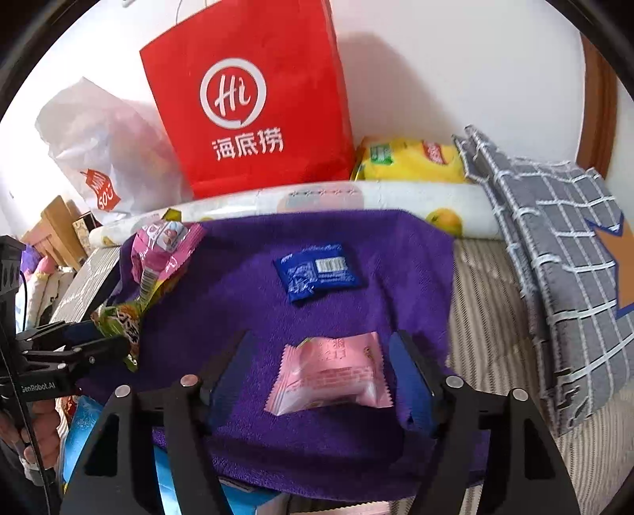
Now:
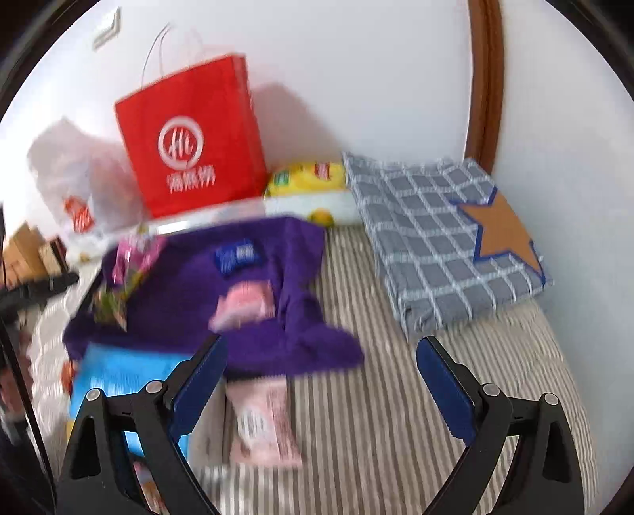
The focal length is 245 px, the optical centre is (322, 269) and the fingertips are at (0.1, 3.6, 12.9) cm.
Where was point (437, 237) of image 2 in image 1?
[586, 275]
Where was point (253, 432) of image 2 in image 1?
out of view
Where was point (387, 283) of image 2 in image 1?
[541, 347]
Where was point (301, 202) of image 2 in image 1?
[414, 193]
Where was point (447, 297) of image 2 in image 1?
[599, 371]
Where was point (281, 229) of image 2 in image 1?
[389, 233]
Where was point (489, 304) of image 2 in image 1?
[625, 377]
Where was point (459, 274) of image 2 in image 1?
[607, 338]
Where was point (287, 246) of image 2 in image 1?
[402, 262]
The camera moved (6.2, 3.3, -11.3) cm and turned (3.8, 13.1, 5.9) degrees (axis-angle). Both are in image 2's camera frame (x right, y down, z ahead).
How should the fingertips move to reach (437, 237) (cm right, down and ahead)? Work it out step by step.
Match in image 1: (586, 275)
Lens distortion: too large to triangulate
Depth by eye ≈ 28.7 cm
Right of the camera ≈ 14.8 cm
Down from the camera ≈ -4.2 cm
From the fingertips = (right, down, depth) − fingertips = (14.8, -4.2, 28.7) − (0.1, 3.6, 12.9) = (14.7, -7.8, 15.8) cm
Between the fingers? no
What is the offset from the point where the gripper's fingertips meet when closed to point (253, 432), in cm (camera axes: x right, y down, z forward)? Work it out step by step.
Match in image 1: out of view, so can't triangulate
Depth by eye ≈ 15.0 cm
Right of the camera ≈ -5.2 cm
Down from the camera ≈ 12.3 cm
From the fingertips = (right, down, depth) − fingertips = (-5.2, 12.3, 15.0) − (0.1, 3.6, 12.9) = (-5.3, 8.7, 2.1) cm
Between the fingers? no
